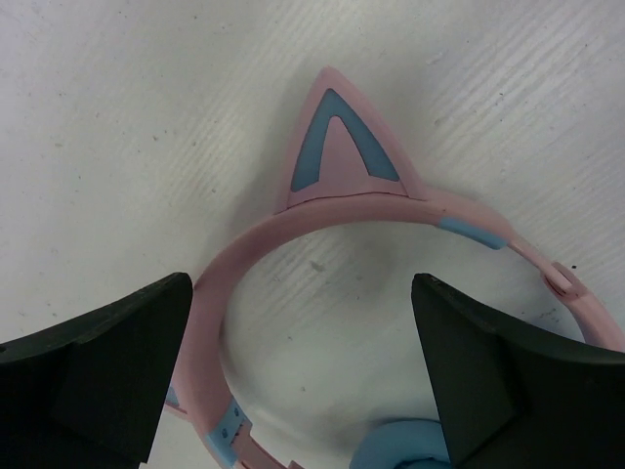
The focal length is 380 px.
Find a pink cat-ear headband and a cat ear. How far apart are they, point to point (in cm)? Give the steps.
Pink cat-ear headband: pixel (350, 173), depth ≈ 13.5 cm
Cat ear: pixel (344, 151), depth ≈ 13.2 cm
Offset in the image plane ≈ 0.7 cm
Depth offset = 13.5 - 13.2 = 0.3 cm
Distance = √(offset in the image plane² + depth offset²) = √(0.7² + 0.3²) = 0.8 cm
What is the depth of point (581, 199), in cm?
15.3
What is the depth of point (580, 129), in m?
0.14
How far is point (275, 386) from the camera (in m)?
0.21
